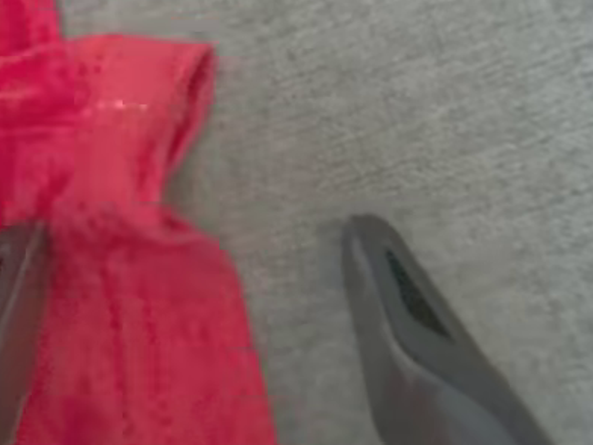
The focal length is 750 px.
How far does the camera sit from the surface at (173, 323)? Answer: 11 centimetres
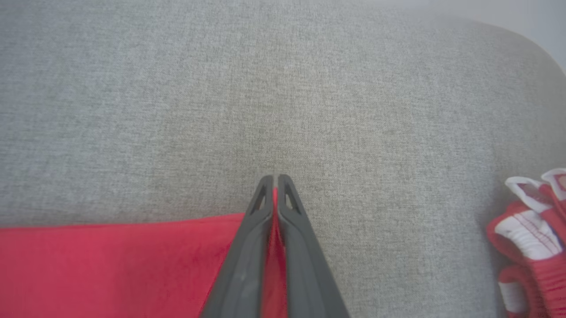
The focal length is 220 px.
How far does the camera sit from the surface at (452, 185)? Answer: 13 centimetres
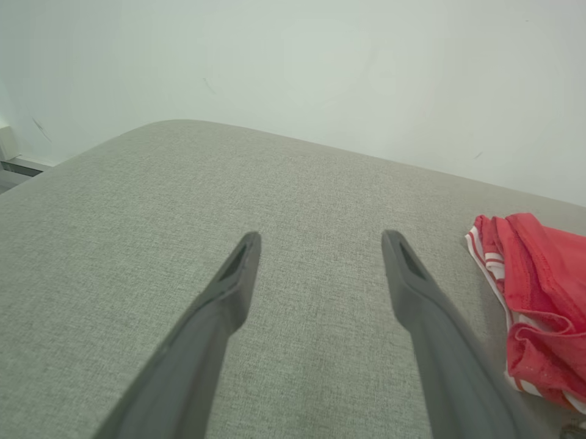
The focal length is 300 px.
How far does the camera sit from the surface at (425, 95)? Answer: 56 centimetres
